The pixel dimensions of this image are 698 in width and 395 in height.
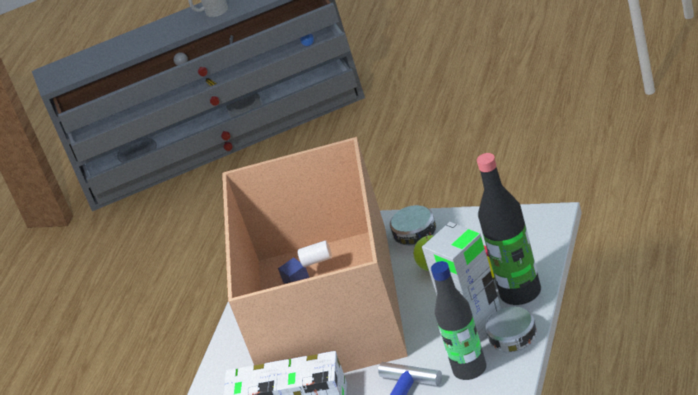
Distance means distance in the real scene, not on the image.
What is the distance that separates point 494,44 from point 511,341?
7.945 feet

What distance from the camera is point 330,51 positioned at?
4.833 meters

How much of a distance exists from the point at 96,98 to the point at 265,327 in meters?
2.113

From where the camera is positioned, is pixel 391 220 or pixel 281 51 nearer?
pixel 391 220

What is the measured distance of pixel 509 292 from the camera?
2.965 m

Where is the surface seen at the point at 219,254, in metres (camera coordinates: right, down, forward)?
(-0.361, 0.159, 4.694)

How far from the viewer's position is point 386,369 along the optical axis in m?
2.900

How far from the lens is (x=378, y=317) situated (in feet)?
9.475

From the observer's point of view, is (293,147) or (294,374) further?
(293,147)

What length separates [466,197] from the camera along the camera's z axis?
15.129ft

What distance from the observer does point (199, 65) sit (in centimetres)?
476.4

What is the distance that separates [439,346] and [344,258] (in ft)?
1.107

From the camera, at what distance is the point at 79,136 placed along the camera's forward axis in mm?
4866

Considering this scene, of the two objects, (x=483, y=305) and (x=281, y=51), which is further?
(x=281, y=51)

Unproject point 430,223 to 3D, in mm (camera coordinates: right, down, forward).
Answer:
(155, 49, 3178)

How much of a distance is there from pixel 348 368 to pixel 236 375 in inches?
7.82

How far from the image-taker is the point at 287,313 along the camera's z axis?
2866 millimetres

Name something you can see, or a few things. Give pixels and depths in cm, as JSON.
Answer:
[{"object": "can", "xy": [412, 225], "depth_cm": 317.9}, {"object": "hammer", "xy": [408, 376], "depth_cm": 287.2}]
